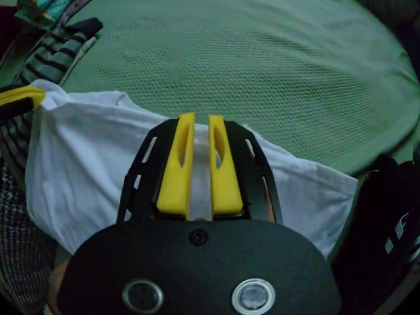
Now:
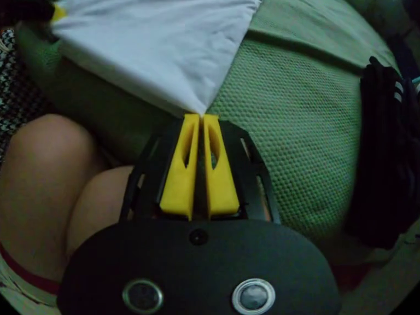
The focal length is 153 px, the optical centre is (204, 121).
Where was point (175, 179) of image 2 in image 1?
moved
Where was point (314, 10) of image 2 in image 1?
[308, 60]
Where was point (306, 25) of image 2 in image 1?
[289, 118]
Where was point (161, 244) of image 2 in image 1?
on the gripper
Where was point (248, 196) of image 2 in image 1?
on the gripper
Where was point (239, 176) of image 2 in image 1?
on the gripper
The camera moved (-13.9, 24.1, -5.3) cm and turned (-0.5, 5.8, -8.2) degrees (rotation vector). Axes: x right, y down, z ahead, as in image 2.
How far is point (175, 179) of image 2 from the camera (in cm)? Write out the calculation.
Same point in image 1: it moved, so can't triangulate
Depth ~ 7.2 cm
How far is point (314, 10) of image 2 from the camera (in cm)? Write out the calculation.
Same point in image 1: (308, 60)
Lens distortion: too large to triangulate
Depth ~ 32.2 cm
